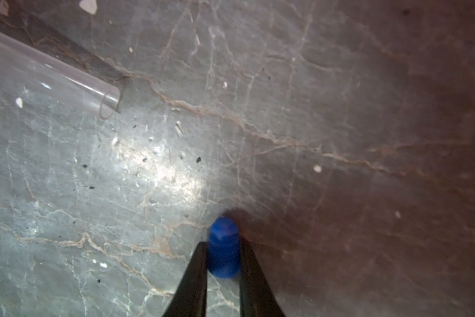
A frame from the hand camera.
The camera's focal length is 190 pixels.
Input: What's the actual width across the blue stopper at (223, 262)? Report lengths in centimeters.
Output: approx. 1.4cm
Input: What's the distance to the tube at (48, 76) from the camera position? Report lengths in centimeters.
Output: approx. 10.0cm
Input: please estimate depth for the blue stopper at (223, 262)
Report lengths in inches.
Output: approx. 3.4in
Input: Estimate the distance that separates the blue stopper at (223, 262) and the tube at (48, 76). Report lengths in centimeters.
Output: approx. 12.2cm
